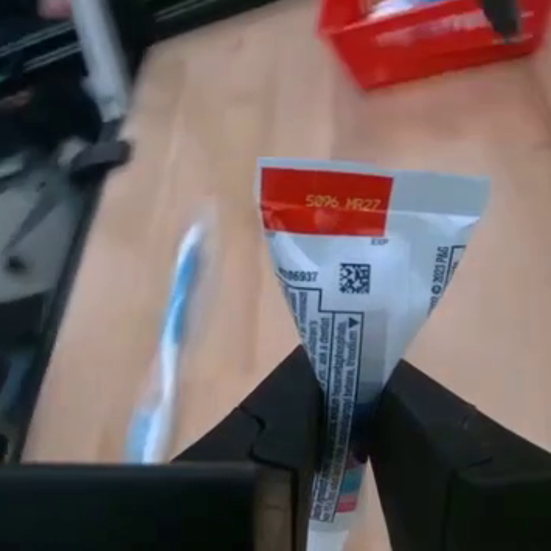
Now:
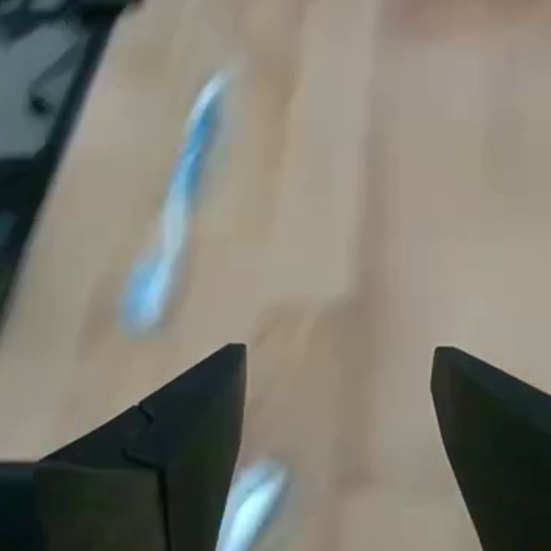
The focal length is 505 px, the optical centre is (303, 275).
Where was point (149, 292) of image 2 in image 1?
[148, 437]
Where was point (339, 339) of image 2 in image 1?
hidden
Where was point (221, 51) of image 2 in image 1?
[197, 201]
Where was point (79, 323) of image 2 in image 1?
hidden
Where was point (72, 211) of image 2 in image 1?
[74, 365]
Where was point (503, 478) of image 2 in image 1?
on the gripper
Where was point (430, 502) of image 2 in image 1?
out of view
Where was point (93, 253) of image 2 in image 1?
[96, 404]
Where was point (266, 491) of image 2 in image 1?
out of view
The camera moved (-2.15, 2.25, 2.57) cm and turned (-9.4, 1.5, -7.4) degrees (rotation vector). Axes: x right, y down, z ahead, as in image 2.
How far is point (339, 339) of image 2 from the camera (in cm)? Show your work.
In image 1: hidden, so can't triangulate
Depth ≈ 22.3 cm
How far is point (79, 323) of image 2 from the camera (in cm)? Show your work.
In image 1: hidden, so can't triangulate
Depth ≈ 26.1 cm
